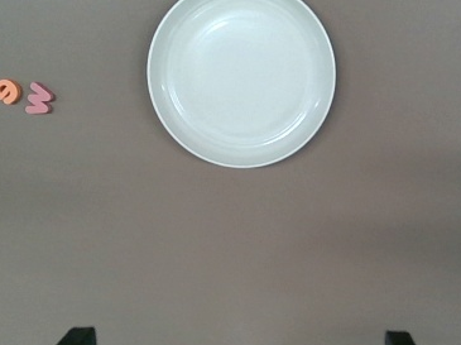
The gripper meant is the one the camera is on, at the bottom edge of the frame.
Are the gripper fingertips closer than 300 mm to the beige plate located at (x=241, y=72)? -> no
